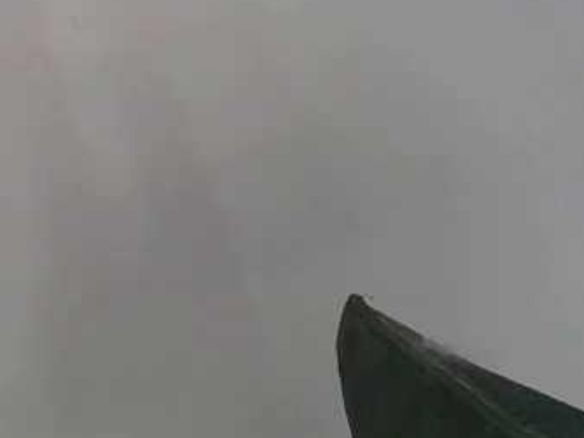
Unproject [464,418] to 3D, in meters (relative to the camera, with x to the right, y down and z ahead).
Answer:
(0.021, 0.025, 0.100)

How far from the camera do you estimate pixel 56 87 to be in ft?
0.92

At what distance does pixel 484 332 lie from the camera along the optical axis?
24.0cm

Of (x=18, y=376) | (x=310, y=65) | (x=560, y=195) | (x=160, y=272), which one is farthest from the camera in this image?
(x=310, y=65)

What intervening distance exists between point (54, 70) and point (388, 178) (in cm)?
13.3

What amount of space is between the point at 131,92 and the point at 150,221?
0.190ft

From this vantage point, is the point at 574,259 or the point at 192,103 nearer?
the point at 574,259

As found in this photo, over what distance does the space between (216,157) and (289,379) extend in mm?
84

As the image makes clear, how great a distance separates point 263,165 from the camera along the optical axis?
266mm

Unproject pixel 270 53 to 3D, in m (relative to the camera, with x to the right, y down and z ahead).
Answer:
(-0.009, -0.063, 0.294)

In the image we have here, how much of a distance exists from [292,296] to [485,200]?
7.3 cm

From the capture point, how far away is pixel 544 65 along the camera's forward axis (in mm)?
296

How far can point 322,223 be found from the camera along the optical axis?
0.26 metres

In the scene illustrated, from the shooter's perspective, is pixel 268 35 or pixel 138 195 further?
pixel 268 35

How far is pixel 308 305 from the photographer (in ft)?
0.79

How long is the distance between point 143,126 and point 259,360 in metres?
0.10

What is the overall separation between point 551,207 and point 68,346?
0.16 meters

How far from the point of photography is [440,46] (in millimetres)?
299

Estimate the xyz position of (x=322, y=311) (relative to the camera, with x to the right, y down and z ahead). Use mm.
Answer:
(8, 29, 239)

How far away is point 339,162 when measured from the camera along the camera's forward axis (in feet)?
0.88

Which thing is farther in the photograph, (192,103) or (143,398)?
(192,103)

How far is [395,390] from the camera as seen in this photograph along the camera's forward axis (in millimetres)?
123

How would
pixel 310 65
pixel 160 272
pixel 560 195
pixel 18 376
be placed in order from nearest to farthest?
pixel 18 376 < pixel 160 272 < pixel 560 195 < pixel 310 65
